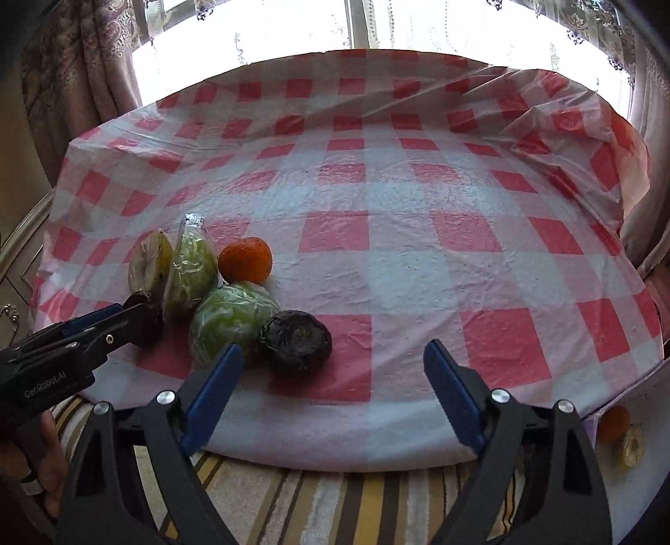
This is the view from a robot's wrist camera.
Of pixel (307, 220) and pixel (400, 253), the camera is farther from pixel (307, 220).
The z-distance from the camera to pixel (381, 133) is 39.1 cm.
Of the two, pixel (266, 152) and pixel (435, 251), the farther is pixel (266, 152).
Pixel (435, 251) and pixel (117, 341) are 24.1 cm apart.
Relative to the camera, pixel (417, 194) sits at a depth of 24.3 cm.
